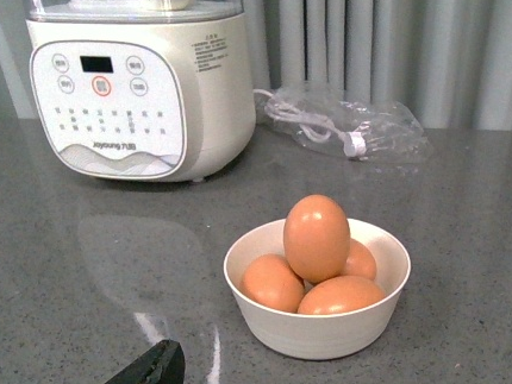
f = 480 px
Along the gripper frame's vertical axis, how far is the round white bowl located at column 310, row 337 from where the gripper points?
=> 0.110 m down
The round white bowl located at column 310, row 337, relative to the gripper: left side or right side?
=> left
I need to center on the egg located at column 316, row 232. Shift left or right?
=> left
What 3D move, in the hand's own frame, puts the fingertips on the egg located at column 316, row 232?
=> 0.016 m left / 0.064 m down / 0.173 m forward
